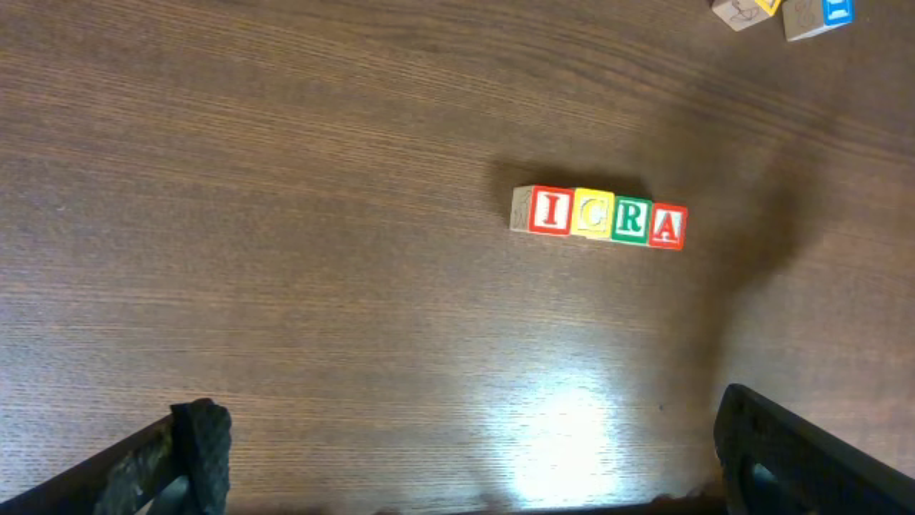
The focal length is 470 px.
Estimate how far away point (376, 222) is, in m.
0.293
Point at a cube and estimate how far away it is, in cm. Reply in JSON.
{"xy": [541, 202], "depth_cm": 29.3}
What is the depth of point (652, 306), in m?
0.362
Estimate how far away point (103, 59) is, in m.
0.243
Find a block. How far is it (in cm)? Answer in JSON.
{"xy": [592, 206], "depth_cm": 30.2}
